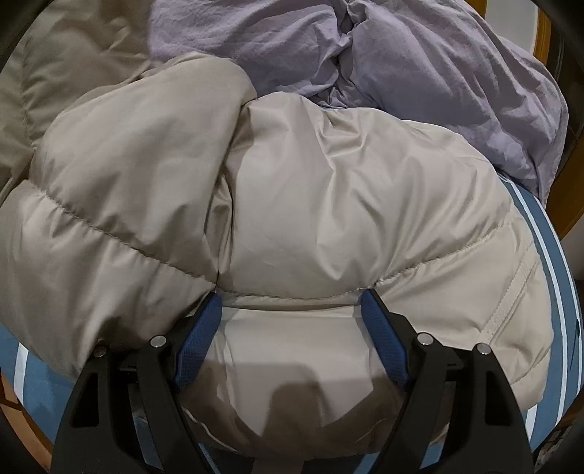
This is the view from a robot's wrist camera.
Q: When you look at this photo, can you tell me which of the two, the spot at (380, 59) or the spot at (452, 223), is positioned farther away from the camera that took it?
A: The spot at (380, 59).
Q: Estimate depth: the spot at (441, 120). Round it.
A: 0.28m.
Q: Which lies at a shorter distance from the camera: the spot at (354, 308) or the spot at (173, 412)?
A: The spot at (173, 412).
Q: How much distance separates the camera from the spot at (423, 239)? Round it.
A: 0.11m.
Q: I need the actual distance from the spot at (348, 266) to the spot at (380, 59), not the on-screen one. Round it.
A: 0.34m.
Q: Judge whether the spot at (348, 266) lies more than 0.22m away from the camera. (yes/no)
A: No.
